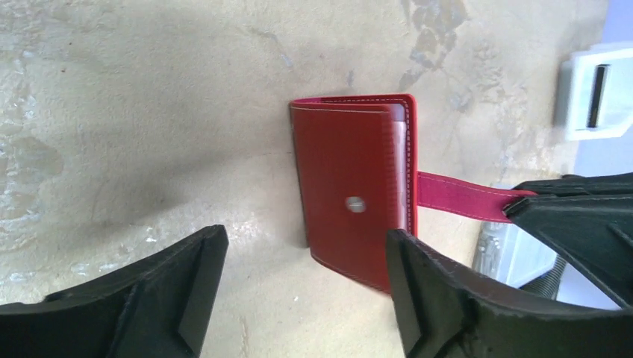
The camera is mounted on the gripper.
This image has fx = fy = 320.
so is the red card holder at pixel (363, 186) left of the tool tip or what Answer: no
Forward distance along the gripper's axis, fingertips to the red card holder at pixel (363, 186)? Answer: 3.1 centimeters
